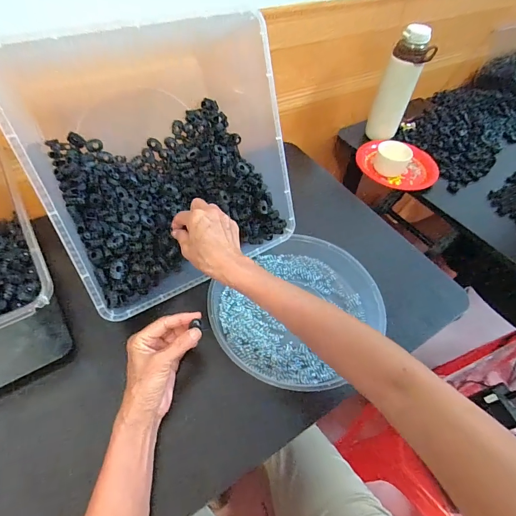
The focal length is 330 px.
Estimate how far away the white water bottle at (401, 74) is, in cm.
68.2
